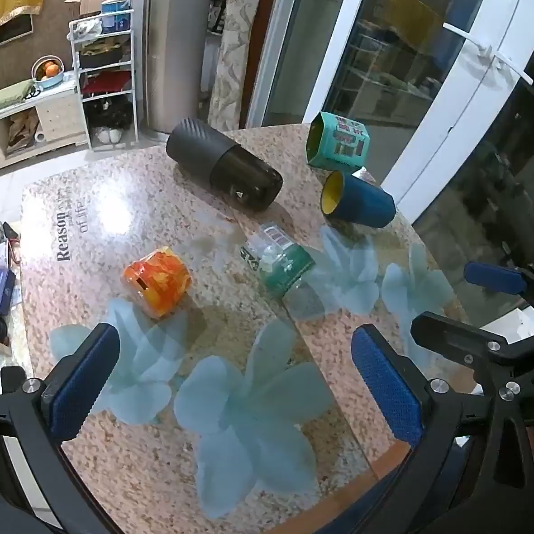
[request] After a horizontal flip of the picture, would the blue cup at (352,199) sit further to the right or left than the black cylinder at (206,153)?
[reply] left
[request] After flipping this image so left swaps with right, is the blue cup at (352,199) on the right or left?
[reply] left
